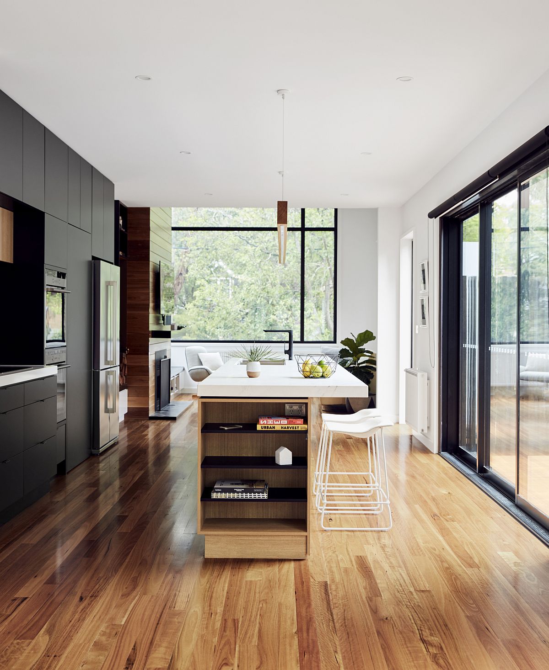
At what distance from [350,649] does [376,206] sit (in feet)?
18.4

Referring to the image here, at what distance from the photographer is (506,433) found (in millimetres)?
4062

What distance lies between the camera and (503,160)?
358cm

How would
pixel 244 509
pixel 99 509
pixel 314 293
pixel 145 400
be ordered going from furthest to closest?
pixel 314 293 → pixel 145 400 → pixel 99 509 → pixel 244 509

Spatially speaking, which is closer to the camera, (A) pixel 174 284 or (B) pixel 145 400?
(B) pixel 145 400

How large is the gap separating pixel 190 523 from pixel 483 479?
7.78 ft

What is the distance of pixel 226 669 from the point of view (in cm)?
200

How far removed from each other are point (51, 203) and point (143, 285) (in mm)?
2913

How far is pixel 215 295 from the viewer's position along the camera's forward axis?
9922 mm

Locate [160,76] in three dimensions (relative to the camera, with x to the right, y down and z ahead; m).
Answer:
(-0.65, -1.48, 3.21)

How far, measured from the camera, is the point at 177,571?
110 inches

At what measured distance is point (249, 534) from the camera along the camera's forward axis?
295 centimetres

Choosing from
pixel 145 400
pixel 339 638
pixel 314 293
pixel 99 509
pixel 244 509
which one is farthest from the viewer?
pixel 314 293

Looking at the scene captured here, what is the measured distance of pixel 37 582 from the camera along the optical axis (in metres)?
2.66

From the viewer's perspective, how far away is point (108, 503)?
3.81 meters

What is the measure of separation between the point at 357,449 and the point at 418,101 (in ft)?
11.0

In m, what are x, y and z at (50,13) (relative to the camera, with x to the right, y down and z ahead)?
(-1.01, -1.46, 2.54)

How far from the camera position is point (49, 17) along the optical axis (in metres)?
2.58

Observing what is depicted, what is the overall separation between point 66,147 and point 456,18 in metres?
3.11

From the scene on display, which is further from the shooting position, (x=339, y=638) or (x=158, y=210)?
(x=158, y=210)

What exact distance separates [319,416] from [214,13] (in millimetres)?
5721

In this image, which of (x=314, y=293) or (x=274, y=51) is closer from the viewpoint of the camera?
(x=274, y=51)

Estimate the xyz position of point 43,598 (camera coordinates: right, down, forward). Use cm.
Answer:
(-102, 117, 250)
